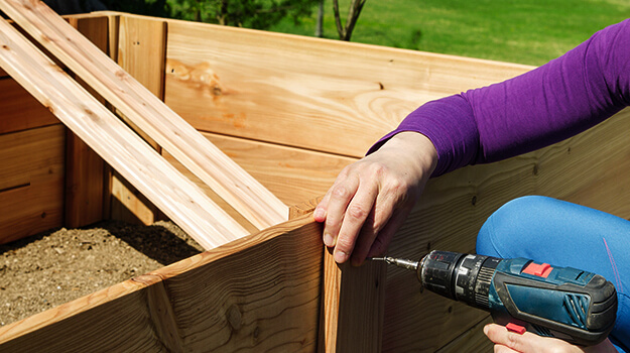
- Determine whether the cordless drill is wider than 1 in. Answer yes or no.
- yes
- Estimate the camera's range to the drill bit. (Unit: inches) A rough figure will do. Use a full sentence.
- The drill bit lies at roughly 37 in from the camera.
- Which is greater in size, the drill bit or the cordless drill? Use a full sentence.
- For the drill bit versus the cordless drill, the larger object is the cordless drill.
